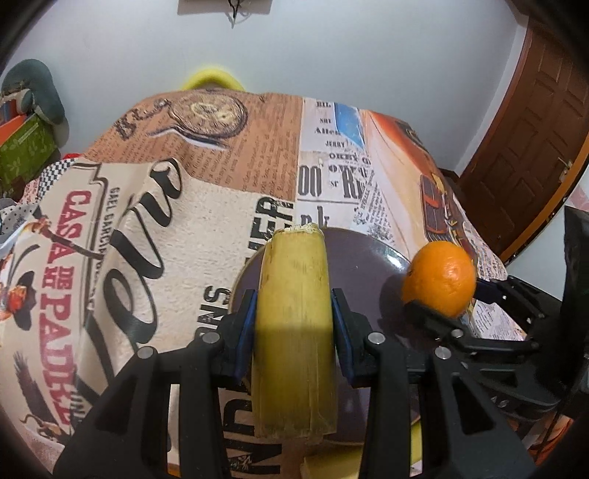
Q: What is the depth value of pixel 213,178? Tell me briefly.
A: The range from the camera to pixel 213,178 is 0.247 metres.
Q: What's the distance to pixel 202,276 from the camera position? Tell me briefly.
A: Pixel 202,276 sits 0.179 metres from the camera.
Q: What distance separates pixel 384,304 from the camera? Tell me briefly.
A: From the lens, pixel 384,304 is about 0.188 metres away.
